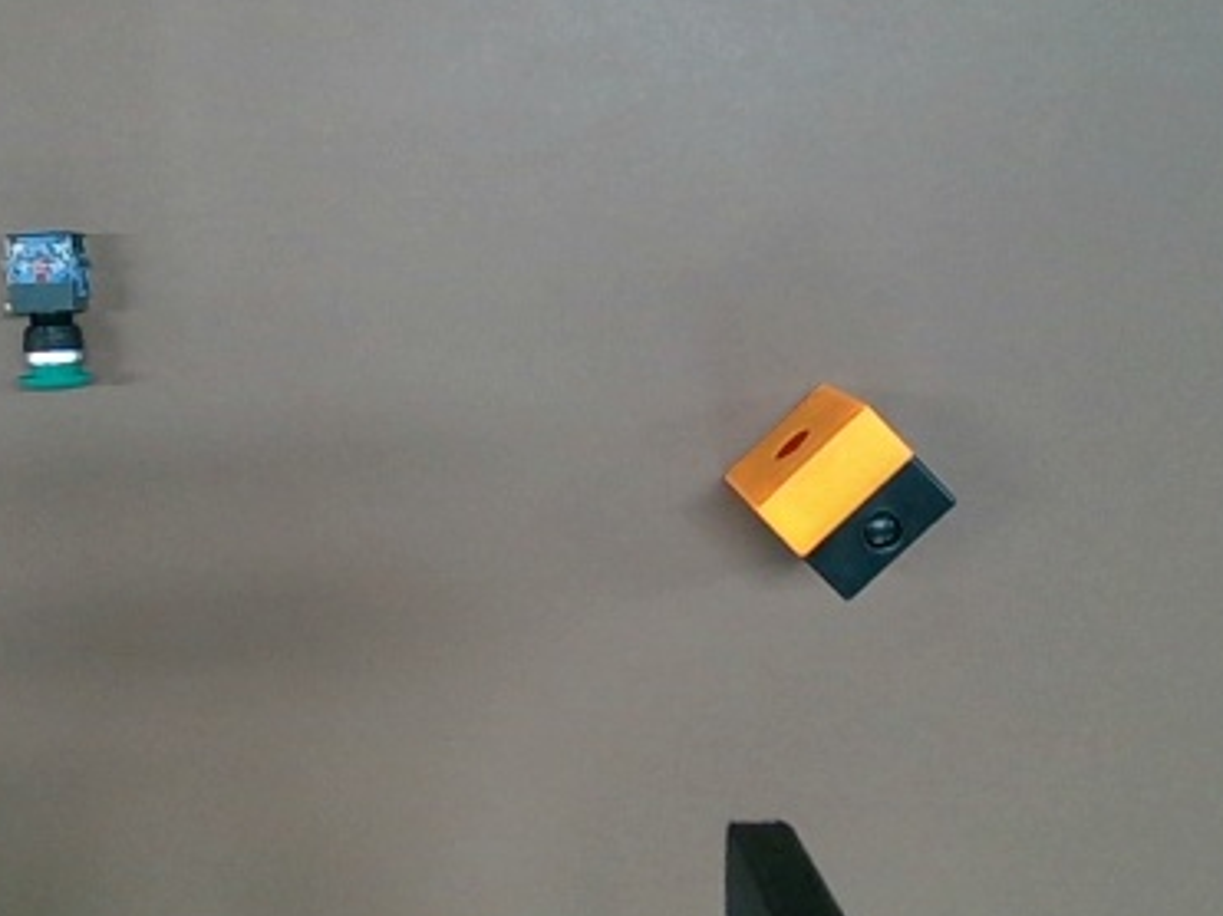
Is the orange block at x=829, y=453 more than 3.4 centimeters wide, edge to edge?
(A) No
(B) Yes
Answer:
B
